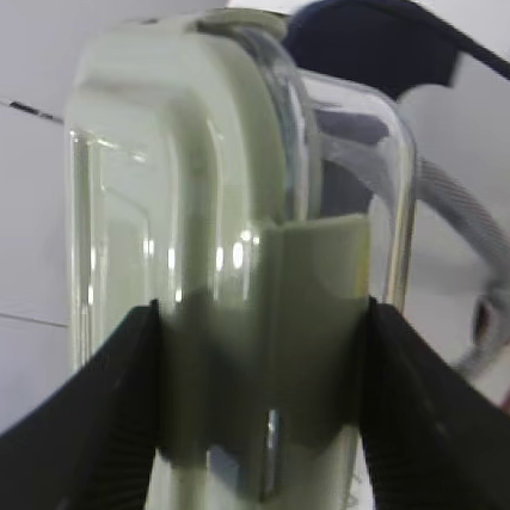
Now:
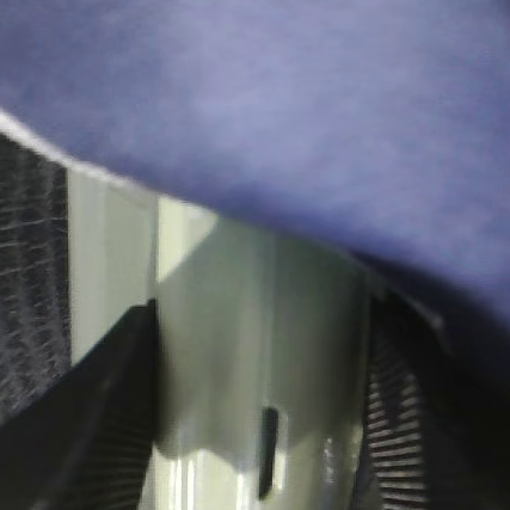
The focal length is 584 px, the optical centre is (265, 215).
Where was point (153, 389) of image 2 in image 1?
on the gripper
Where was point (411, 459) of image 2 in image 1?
on the gripper
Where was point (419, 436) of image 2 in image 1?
on the gripper
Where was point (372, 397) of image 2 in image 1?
on the gripper
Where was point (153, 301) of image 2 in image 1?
on the gripper
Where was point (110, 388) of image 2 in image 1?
on the gripper
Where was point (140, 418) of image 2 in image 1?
on the gripper
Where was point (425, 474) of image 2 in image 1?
on the gripper
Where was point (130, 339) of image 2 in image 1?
on the gripper
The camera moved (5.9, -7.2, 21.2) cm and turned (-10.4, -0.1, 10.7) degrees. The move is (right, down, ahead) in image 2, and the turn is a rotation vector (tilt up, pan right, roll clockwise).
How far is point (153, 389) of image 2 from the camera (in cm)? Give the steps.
Same point in image 1: it moves with the camera, so can't triangulate
Depth: about 10.1 cm
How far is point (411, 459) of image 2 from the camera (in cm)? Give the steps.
Same point in image 1: it moves with the camera, so can't triangulate
Depth: about 8.1 cm
